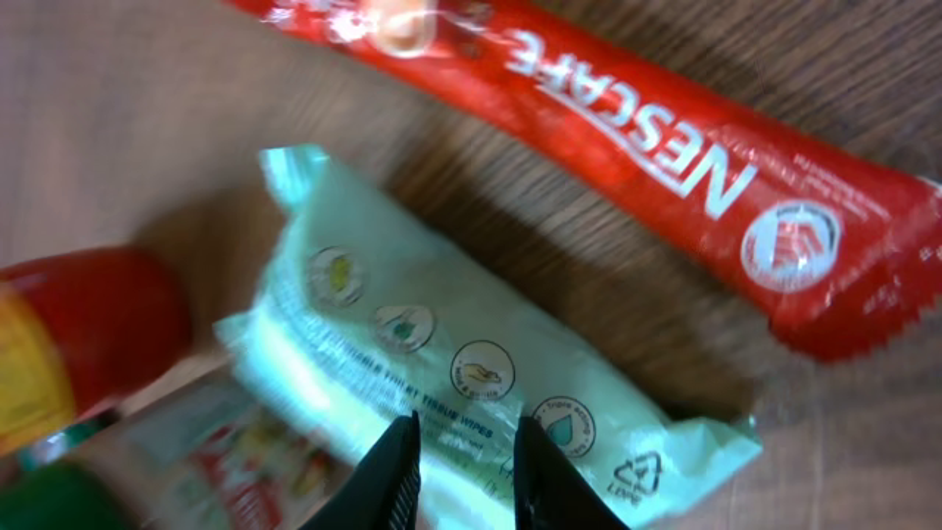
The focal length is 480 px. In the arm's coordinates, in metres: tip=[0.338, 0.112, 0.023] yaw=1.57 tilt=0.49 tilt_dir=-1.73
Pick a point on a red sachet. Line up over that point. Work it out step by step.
Red sachet: pixel (805, 223)
Where the gripper would land: (468, 434)
Error right in the picture ~ 0.050 m
Error up in the picture ~ 0.045 m
Picture right, in the arm's axes = (cos(yaw), sin(yaw)) = (cos(1.57), sin(1.57)) = (0.001, 1.000)
Picture up, in the arm's axes = (-sin(yaw), cos(yaw)) = (-1.000, 0.001)
Move = error right * picture right + error up * picture up = 0.050 * (0.001, 1.000) + 0.045 * (-1.000, 0.001) = (-0.045, 0.050) m
Target = tip + move = (0.338, 0.112) + (-0.045, 0.050) = (0.293, 0.162) m
Length of the move = sqrt((-0.045)**2 + 0.050**2) = 0.067 m
Lined up before moving (within 0.02 m)? 0.067 >= 0.02, so no
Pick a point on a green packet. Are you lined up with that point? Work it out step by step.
Green packet: pixel (384, 331)
Where the gripper would land: (468, 434)
Error right in the picture ~ -0.020 m
Error up in the picture ~ 0.017 m
Picture right, in the arm's axes = (cos(yaw), sin(yaw)) = (cos(1.57), sin(1.57)) = (0.001, 1.000)
Picture up, in the arm's axes = (-sin(yaw), cos(yaw)) = (-1.000, 0.001)
Move = error right * picture right + error up * picture up = -0.020 * (0.001, 1.000) + 0.017 * (-1.000, 0.001) = (-0.017, -0.020) m
Target = tip + move = (0.338, 0.112) + (-0.017, -0.020) = (0.321, 0.092) m
Length of the move = sqrt((-0.017)**2 + (-0.020)**2) = 0.026 m
Lined up (within 0.02 m)? 0.026 >= 0.02, so no
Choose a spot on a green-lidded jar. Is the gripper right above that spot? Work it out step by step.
Green-lidded jar: pixel (61, 499)
Where the gripper would land: (468, 434)
Error right in the picture ~ -0.101 m
Error up in the picture ~ -0.035 m
Picture right, in the arm's axes = (cos(yaw), sin(yaw)) = (cos(1.57), sin(1.57)) = (0.001, 1.000)
Picture up, in the arm's axes = (-sin(yaw), cos(yaw)) = (-1.000, 0.001)
Move = error right * picture right + error up * picture up = -0.101 * (0.001, 1.000) + (-0.035) * (-1.000, 0.001) = (0.035, -0.101) m
Target = tip + move = (0.338, 0.112) + (0.035, -0.101) = (0.373, 0.011) m
Length of the move = sqrt(0.035**2 + (-0.101)**2) = 0.107 m
Lined up (within 0.02 m)? 0.107 >= 0.02, so no
